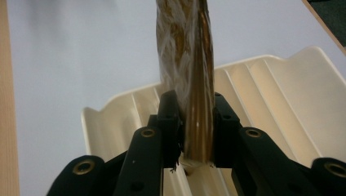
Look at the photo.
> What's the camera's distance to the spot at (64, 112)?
It's 22.5 cm away.
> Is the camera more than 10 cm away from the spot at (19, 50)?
Yes
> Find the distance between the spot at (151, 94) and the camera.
19.3 cm or so.
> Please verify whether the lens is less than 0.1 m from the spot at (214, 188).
No
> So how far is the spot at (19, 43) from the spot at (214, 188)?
Close to 33.2 cm.
